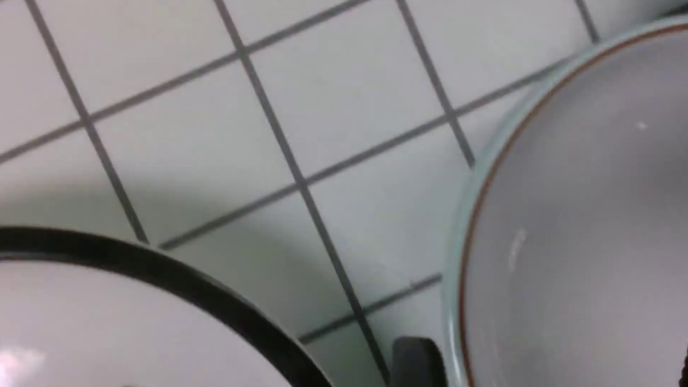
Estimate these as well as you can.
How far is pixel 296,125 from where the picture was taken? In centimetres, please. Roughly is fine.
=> 19 centimetres
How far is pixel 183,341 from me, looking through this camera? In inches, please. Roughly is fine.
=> 7 inches
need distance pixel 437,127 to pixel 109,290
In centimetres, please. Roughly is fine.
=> 10 centimetres
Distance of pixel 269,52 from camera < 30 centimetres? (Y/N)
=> Y
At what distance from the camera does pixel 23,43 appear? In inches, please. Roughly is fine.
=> 7 inches
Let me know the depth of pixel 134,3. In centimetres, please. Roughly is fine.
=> 18 centimetres
